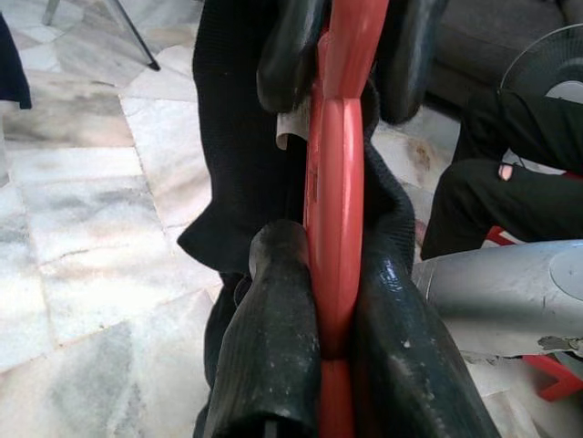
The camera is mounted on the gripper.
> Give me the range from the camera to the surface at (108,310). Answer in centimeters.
80.3 cm.
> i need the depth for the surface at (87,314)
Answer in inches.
31.1 in.
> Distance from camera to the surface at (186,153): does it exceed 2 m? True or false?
False.
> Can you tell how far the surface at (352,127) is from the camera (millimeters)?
65 mm.
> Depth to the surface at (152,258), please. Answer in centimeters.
89.4 cm.
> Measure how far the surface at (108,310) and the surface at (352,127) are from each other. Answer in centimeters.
87.6 cm.
